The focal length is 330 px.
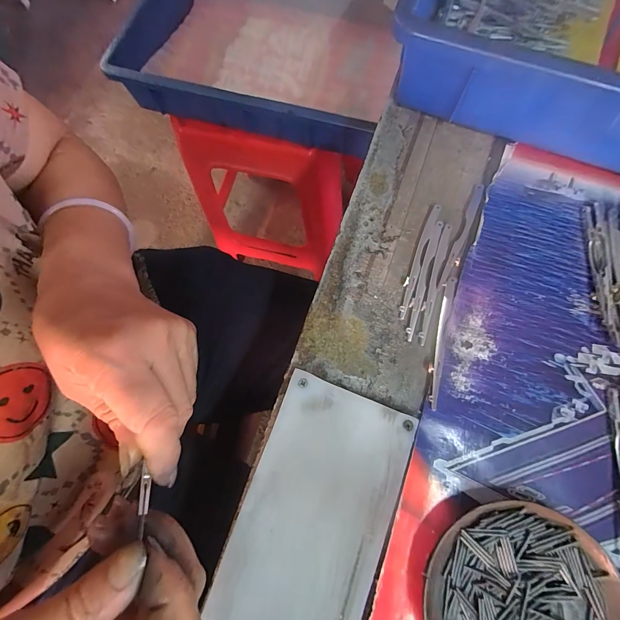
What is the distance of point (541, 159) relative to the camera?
28.3 centimetres

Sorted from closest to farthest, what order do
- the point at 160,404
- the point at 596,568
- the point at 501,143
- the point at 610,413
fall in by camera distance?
the point at 160,404, the point at 596,568, the point at 610,413, the point at 501,143

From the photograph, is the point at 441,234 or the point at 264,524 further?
the point at 441,234

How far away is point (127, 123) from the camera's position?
46.83 inches

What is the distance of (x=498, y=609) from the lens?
20.0cm

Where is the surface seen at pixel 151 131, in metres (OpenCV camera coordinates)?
(-0.558, -0.629, 1.153)

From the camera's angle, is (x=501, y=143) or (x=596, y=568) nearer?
(x=596, y=568)

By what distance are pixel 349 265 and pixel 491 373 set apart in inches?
5.26

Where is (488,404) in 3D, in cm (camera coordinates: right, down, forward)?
(12.8, 6.8, 23.5)

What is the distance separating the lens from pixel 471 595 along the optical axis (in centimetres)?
19.9

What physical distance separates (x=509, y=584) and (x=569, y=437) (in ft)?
0.336

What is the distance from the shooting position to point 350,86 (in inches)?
20.38

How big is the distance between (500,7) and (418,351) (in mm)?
325

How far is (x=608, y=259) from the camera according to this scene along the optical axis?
0.819 feet

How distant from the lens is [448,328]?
0.248 meters

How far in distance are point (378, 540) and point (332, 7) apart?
0.730 metres

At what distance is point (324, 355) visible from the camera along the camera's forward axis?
248mm

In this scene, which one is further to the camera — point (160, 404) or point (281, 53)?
point (281, 53)

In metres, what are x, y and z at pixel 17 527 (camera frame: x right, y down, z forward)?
(-0.193, 0.143, 0.216)

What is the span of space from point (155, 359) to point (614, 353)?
31.5 centimetres

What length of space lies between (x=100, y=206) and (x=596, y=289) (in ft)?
1.286

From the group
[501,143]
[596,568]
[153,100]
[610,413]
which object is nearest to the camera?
[596,568]

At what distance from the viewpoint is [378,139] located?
0.972 ft
